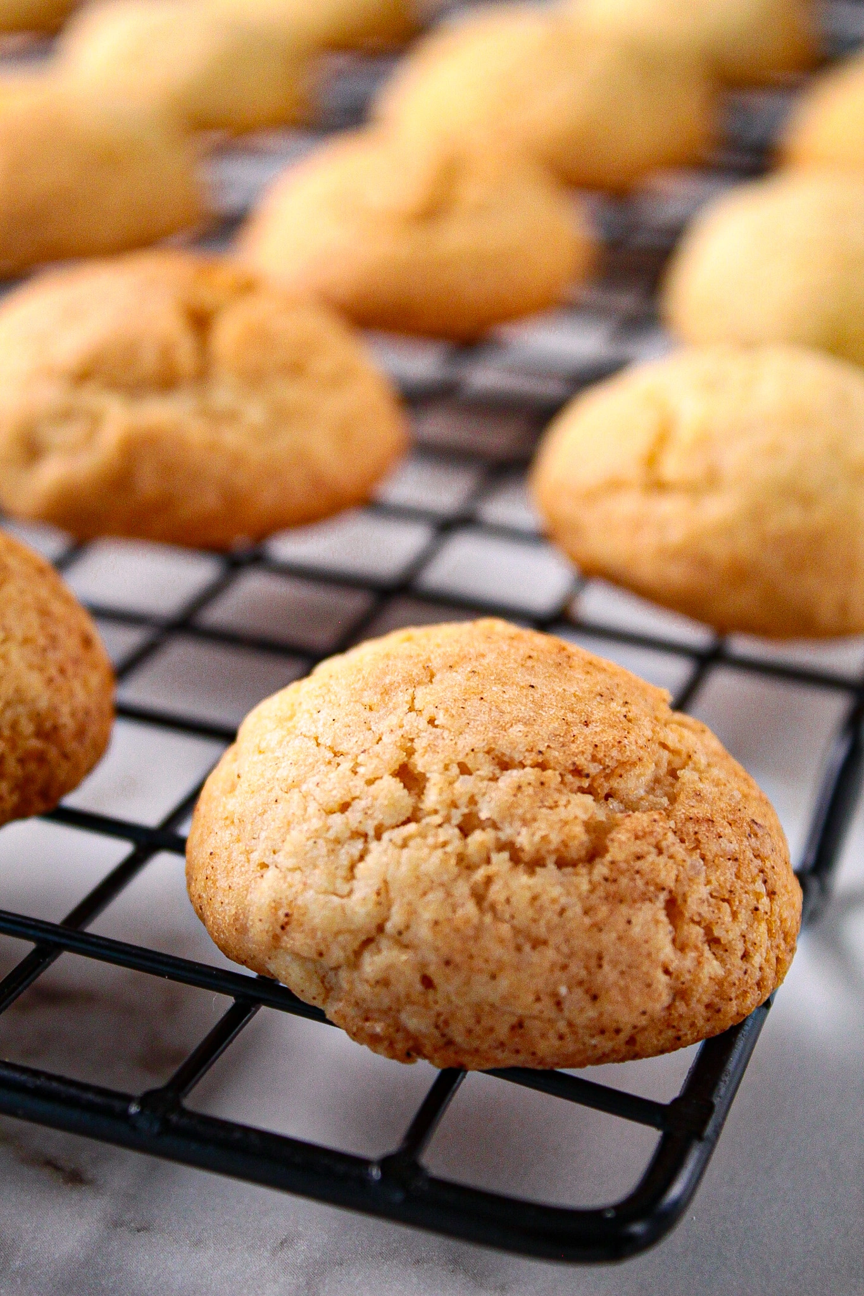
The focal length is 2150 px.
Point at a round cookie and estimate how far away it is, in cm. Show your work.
Location: (492, 854)
Edges: (202, 797), (798, 916)
Apparent span = sqrt((798 - 202)^2 + (916 - 797)^2) = 608 px
True span ≈ 5.1 cm
Distance = focal length * true span / apparent span = 2150 * 5.1 / 608 = 18.0 cm
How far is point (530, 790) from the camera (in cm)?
18.1
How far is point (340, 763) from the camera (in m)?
0.185
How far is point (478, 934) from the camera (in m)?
0.175
